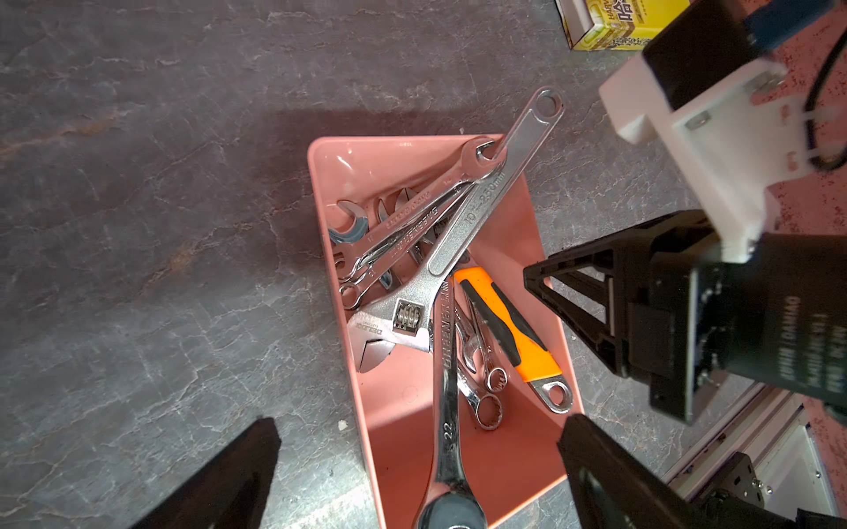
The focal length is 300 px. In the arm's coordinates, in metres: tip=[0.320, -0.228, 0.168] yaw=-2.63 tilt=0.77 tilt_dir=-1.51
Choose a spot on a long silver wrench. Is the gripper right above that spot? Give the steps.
Long silver wrench: pixel (392, 318)
Going straight down, the gripper lands at: (344, 369)
Gap right in the image ≈ 0.029 m
Gap up in the image ≈ 0.038 m
Image right, in the arm's axes = (cos(yaw), sin(yaw)) = (cos(-2.63), sin(-2.63)) = (-0.872, -0.490)
Image up, in the arm's axes = (-sin(yaw), cos(yaw)) = (0.490, -0.872)
Move = gap right × image right + gap up × image up = 0.029 × (-0.872, -0.490) + 0.038 × (0.490, -0.872) = (-0.007, -0.047) m
Goal = tip + move = (0.320, -0.228) + (-0.007, -0.047) = (0.313, -0.275) m
Distance to move = √((-0.007)² + (-0.047)²) = 0.048 m
Lined up (within 0.02 m)? 0.048 ≥ 0.02, so no
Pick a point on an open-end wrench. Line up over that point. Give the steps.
Open-end wrench: pixel (451, 508)
Going straight down, the gripper lands at: (344, 369)
Gap right in the image ≈ 0.046 m
Gap up in the image ≈ -0.060 m
Image right, in the arm's axes = (cos(yaw), sin(yaw)) = (cos(-2.63), sin(-2.63)) = (-0.872, -0.490)
Image up, in the arm's axes = (-sin(yaw), cos(yaw)) = (0.490, -0.872)
Move = gap right × image right + gap up × image up = 0.046 × (-0.872, -0.490) + (-0.060) × (0.490, -0.872) = (-0.070, 0.030) m
Goal = tip + move = (0.320, -0.228) + (-0.070, 0.030) = (0.250, -0.198) m
Distance to move = √((-0.070)² + 0.030²) = 0.076 m
Lined up before moving (within 0.02 m)? 0.076 ≥ 0.02, so no
